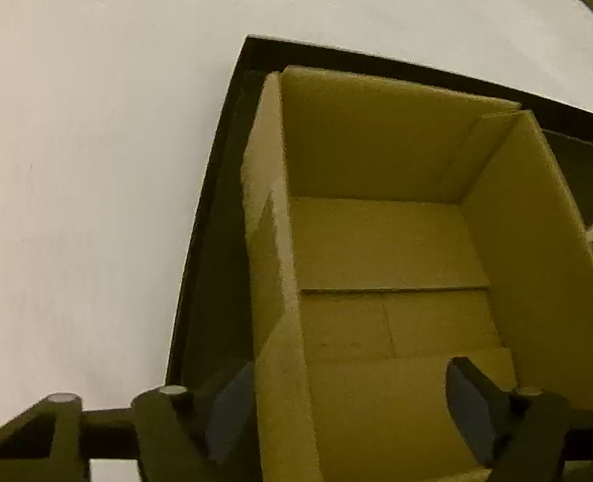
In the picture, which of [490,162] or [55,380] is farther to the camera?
[490,162]

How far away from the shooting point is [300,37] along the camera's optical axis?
1.441 ft

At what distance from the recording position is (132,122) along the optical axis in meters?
0.355

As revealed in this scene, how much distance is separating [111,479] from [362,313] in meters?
0.167

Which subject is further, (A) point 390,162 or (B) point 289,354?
(A) point 390,162

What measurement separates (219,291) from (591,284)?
0.203 m

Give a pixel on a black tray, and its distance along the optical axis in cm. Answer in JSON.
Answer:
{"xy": [203, 255], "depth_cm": 30.2}

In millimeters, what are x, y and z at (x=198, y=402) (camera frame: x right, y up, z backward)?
(-21, -33, -100)

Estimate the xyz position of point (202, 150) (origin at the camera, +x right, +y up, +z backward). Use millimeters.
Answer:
(-66, 63, -350)

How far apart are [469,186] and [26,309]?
29.2 cm

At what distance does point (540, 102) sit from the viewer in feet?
1.346

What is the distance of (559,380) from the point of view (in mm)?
236

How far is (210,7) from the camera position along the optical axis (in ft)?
1.461

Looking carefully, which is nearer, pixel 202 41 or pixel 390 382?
pixel 390 382

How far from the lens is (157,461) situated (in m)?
0.072

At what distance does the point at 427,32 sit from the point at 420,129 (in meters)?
0.246

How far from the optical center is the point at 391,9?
490 millimetres

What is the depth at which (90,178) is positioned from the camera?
0.324 m
